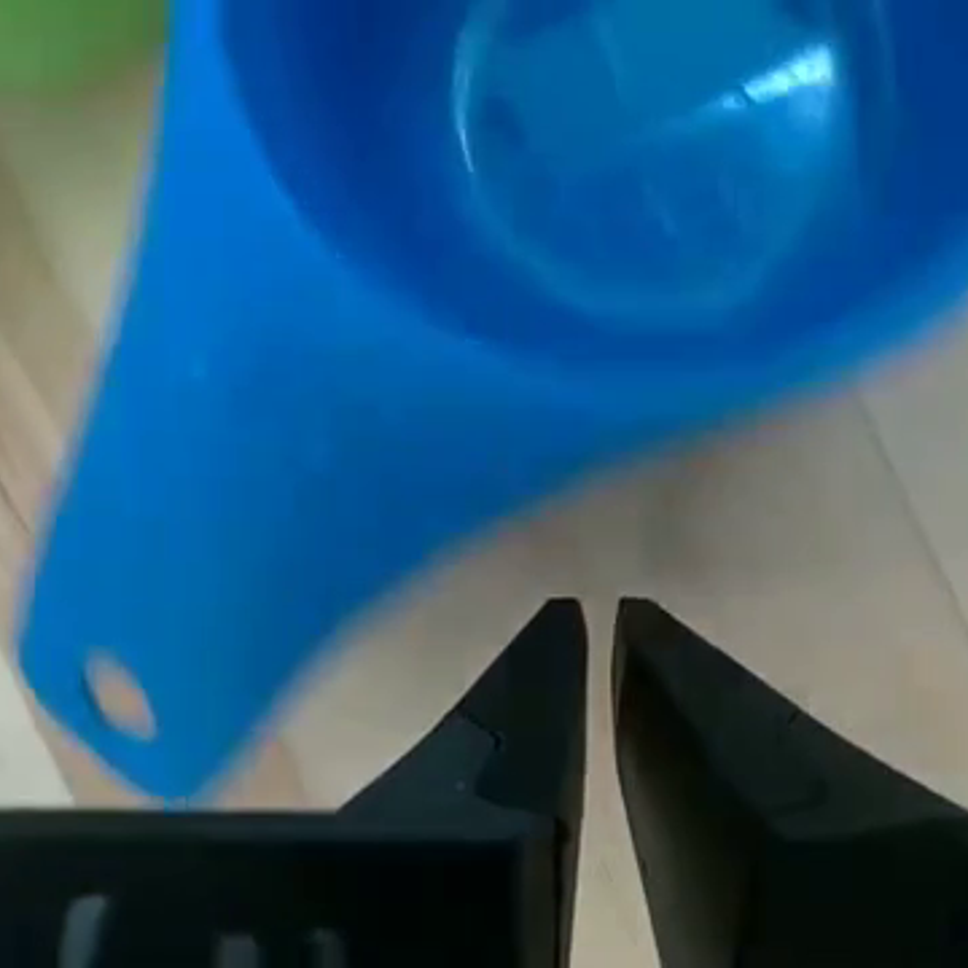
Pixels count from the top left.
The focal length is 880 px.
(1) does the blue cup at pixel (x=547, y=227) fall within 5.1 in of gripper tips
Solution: Yes.
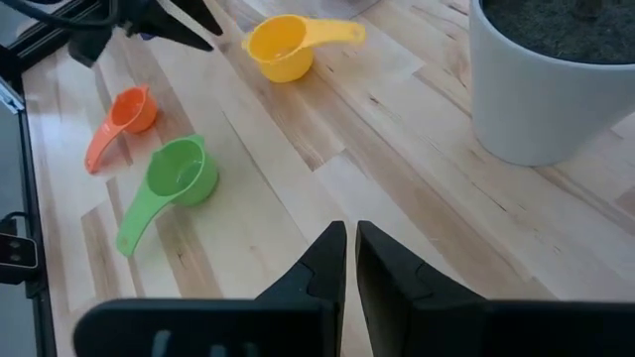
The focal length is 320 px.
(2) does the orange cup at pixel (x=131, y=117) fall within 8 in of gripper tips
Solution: No.
